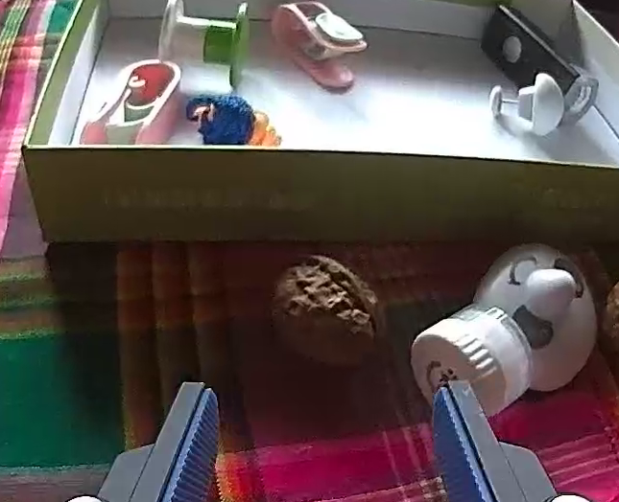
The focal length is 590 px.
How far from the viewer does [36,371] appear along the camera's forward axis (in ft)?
0.453

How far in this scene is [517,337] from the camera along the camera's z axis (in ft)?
0.440

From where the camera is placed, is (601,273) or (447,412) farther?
(601,273)

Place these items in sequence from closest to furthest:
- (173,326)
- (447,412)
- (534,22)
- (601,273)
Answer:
(447,412), (173,326), (601,273), (534,22)

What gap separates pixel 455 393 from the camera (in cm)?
10.9

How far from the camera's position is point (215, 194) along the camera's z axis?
0.516ft

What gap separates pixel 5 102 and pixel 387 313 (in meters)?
0.168

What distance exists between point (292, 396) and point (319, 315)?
0.93 inches

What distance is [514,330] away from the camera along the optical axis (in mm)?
135

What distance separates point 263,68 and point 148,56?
0.050 metres

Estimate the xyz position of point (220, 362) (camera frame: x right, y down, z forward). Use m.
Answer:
(-0.023, 0.028, 0.148)

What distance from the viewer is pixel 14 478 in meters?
0.119

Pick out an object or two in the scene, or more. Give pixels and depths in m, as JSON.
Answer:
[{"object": "white round toy", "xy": [550, 305], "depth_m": 0.149}, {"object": "green-walled tray", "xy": [373, 198], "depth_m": 0.167}, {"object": "ribbed white cap", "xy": [459, 362], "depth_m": 0.131}]

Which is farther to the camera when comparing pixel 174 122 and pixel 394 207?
pixel 174 122

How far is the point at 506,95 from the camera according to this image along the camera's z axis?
245 mm

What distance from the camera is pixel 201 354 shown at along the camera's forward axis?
14.9cm

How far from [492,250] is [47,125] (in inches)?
5.69

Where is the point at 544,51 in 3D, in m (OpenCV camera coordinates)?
(0.106, -0.091, 0.242)
